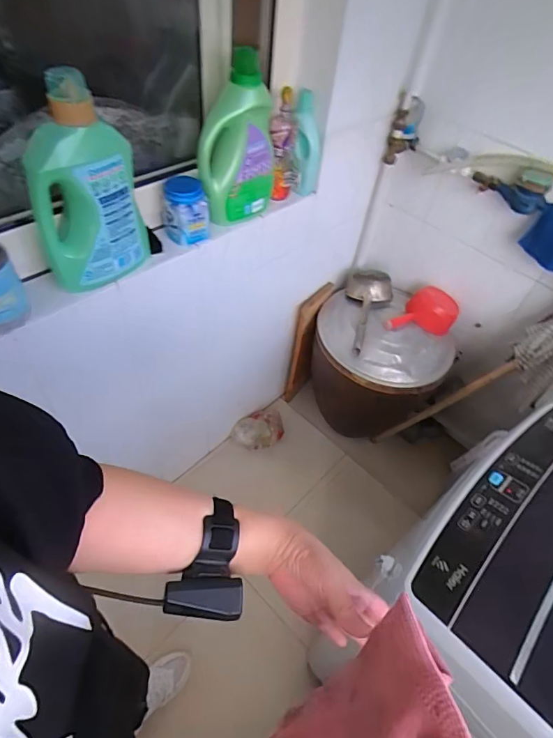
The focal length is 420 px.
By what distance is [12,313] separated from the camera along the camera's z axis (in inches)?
26.90

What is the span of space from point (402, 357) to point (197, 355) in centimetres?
62.6

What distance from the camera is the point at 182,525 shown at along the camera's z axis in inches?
15.39

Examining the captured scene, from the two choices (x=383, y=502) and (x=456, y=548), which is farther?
(x=383, y=502)

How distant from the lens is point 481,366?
1439mm

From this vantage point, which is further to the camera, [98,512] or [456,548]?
[456,548]

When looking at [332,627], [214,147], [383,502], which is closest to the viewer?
[332,627]

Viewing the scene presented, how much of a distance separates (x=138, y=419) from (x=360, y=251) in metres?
1.01

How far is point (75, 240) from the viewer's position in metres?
0.78

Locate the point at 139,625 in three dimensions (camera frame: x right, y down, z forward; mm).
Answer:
(-392, 737, 1239)

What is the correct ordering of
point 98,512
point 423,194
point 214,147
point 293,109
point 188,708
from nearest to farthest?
point 98,512 < point 214,147 < point 293,109 < point 188,708 < point 423,194

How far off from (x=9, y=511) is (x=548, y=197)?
1.23 meters

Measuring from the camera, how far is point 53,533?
320 millimetres

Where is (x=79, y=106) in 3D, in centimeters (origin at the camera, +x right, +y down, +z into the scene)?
(-26.6, -35.4, 57.3)

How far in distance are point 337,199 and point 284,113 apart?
0.34 m

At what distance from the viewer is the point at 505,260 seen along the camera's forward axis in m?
1.20

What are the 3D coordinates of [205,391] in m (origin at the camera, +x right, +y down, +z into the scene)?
(-0.249, 0.077, 1.494)

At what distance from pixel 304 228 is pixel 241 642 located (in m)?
1.19

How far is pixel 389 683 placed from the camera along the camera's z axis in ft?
1.03

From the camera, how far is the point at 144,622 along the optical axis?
4.084 ft

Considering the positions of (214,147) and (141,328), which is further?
(141,328)

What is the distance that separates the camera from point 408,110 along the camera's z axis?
1.12 meters

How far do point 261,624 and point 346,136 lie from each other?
138.1 centimetres
